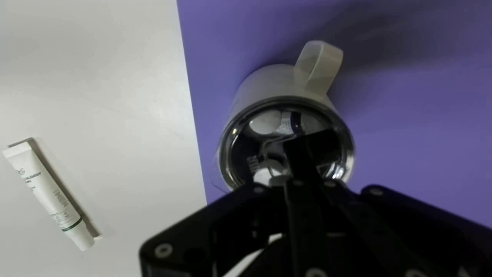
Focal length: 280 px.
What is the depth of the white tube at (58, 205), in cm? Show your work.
Physical span ~ 14.1 cm
Endpoints: (13, 146), (90, 246)
Span in the image = sqrt((90 - 13)**2 + (246 - 146)**2) = 126 px
Depth = focal length * physical span / span in the image = 280 * 14.1 / 126 = 31.3 cm
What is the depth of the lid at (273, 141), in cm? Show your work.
Physical span ~ 8.0 cm
Endpoints: (219, 145), (351, 136)
Span in the image = sqrt((351 - 219)**2 + (145 - 136)**2) = 132 px
Depth = focal length * physical span / span in the image = 280 * 8.0 / 132 = 17.0 cm
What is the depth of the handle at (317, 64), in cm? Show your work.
Physical span ~ 2.9 cm
Endpoints: (305, 89), (328, 43)
Span in the image = sqrt((328 - 305)**2 + (89 - 43)**2) = 51 px
Depth = focal length * physical span / span in the image = 280 * 2.9 / 51 = 15.9 cm
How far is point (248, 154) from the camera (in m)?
0.18
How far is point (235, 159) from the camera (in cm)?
18.1
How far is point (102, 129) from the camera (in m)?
0.29
